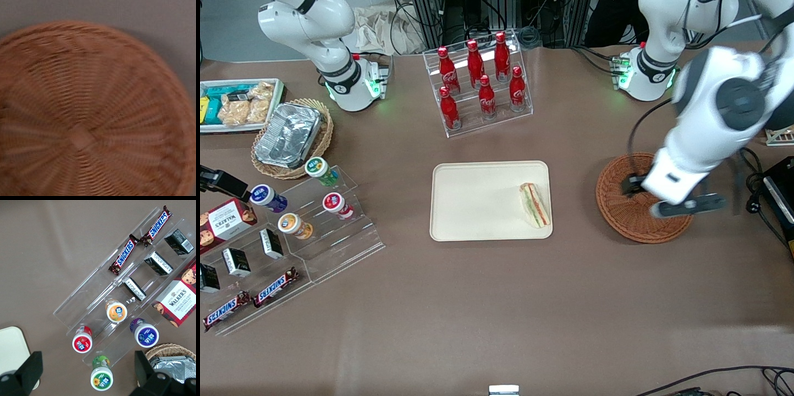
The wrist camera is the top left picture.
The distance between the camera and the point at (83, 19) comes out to 46.6 centimeters.
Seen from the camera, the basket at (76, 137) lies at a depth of 49.7 centimeters.
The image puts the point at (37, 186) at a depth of 52.3 centimeters.
